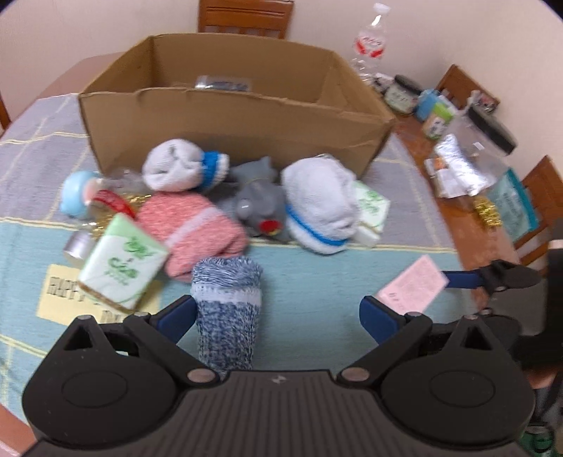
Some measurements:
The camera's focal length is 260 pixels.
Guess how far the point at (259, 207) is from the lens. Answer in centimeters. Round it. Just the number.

20

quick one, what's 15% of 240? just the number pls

36

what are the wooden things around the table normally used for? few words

sitting on

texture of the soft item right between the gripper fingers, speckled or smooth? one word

speckled

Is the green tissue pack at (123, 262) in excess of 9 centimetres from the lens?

yes

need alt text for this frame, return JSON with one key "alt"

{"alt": "Black robot gripper over a table with soft rolled bundles, small cartons and a large open box behind them"}

